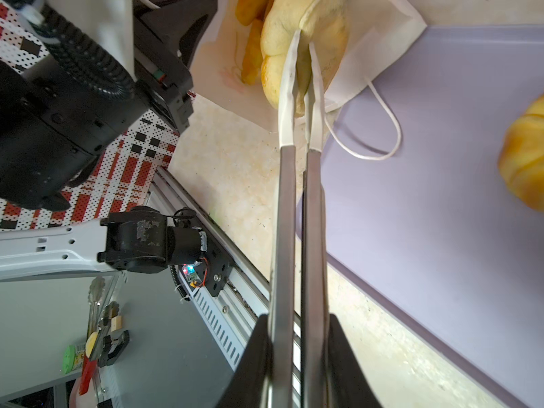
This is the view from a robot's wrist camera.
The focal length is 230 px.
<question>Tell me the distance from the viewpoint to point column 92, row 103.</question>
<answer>Approximately 16.3 cm.</answer>
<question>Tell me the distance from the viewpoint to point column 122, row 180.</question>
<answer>Approximately 62.5 cm.</answer>
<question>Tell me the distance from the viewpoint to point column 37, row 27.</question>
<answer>Approximately 11.4 cm.</answer>
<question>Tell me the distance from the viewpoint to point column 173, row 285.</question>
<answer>Approximately 50.4 cm.</answer>
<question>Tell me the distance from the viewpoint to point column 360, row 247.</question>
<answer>Approximately 25.4 cm.</answer>
